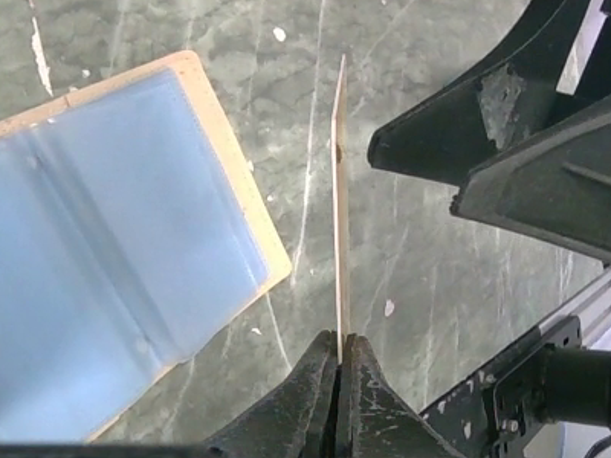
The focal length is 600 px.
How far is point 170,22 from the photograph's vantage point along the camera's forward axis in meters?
0.252

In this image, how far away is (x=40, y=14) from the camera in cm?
21.5

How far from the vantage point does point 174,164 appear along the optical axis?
239 mm

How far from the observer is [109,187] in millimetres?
224

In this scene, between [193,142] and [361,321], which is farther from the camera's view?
[361,321]

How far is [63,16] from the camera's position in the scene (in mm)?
220

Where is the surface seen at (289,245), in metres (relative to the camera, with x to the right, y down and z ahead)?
(-0.007, 0.008, 0.291)

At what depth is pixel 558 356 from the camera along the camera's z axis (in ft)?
1.552

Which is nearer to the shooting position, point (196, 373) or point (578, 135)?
point (578, 135)

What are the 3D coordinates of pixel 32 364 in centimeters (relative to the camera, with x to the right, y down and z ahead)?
(-8.8, 4.4, 20.1)

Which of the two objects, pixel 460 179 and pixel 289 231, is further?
pixel 289 231

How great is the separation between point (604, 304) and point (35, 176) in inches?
24.67

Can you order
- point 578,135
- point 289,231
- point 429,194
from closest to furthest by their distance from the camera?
point 578,135 → point 289,231 → point 429,194

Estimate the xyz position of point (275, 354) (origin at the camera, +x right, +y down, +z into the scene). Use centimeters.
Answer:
(-1.4, 5.9, 28.0)

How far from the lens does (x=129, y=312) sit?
22.4cm

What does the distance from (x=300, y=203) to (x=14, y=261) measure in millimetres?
135

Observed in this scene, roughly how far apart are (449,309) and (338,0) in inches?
8.10

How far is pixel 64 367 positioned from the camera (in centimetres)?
20.7

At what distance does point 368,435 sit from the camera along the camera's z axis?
8.3cm

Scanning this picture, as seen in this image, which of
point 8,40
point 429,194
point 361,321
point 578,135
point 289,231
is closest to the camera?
point 578,135

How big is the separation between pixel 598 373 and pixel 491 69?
12.49 inches

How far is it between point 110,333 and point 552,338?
41.4cm

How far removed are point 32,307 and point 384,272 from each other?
0.645ft
